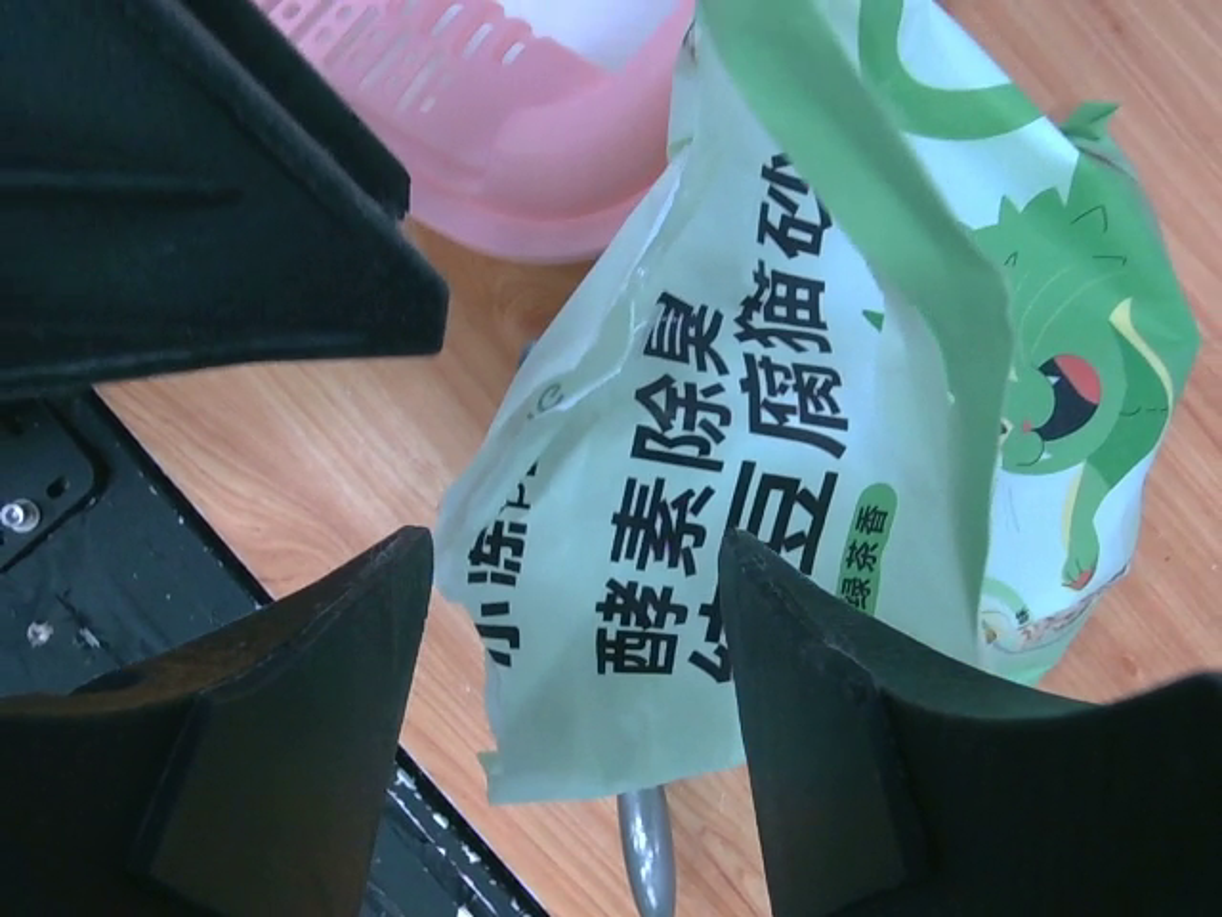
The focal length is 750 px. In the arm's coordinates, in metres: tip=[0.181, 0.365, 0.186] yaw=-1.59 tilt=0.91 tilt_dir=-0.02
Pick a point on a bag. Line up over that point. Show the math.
Bag: pixel (791, 363)
Going straight down, the gripper lands at: (577, 542)
Error right in the picture ≈ 0.054 m
Error up in the picture ≈ 0.044 m
Picture right, in the arm's axes = (cos(yaw), sin(yaw)) = (cos(-1.59), sin(-1.59)) = (-0.019, -1.000)
Picture up, in the arm's axes = (-sin(yaw), cos(yaw)) = (1.000, -0.019)
Move = error right × picture right + error up × picture up = 0.054 × (-0.019, -1.000) + 0.044 × (1.000, -0.019) = (0.043, -0.055) m
New position = tip + move = (0.181, 0.365) + (0.043, -0.055) = (0.224, 0.310) m
Length of the move = √(0.043² + (-0.055)²) = 0.070 m
Lined up to begin with (within 0.02 m)? 0.070 ≥ 0.02, so no
